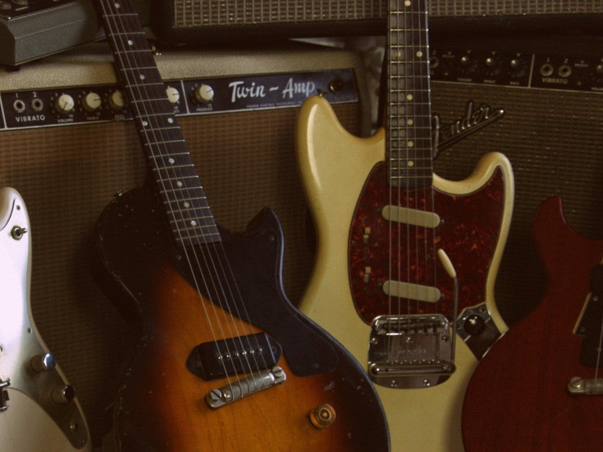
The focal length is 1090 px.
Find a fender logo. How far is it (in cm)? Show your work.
Location: (465, 124)
Edges: (434, 139), (503, 109)
Span in pixels = sqrt((503 - 434)^2 + (139 - 109)^2) = 75 px
Real span ≈ 9.7 cm
Distance = focal length * real span / span in pixels = 1090 * 9.7 / 75 = 141.0 cm
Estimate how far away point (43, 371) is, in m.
1.203
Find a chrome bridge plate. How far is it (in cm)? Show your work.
Location: (410, 351)
Edges: (369, 354), (453, 348)
Span in pixels = sqrt((453 - 369)^2 + (354 - 348)^2) = 84 px
Real span ≈ 10.1 cm
Distance = focal length * real span / span in pixels = 1090 * 10.1 / 84 = 131.1 cm
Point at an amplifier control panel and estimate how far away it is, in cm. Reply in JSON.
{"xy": [109, 102], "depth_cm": 131.4}
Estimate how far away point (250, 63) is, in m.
1.366
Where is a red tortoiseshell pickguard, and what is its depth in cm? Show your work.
Location: (421, 245)
Edges: (350, 271), (501, 214)
Span in pixels = sqrt((501 - 350)^2 + (271 - 214)^2) = 161 px
Real span ≈ 19.5 cm
Distance = focal length * real span / span in pixels = 1090 * 19.5 / 161 = 132.0 cm
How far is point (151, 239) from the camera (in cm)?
123.4
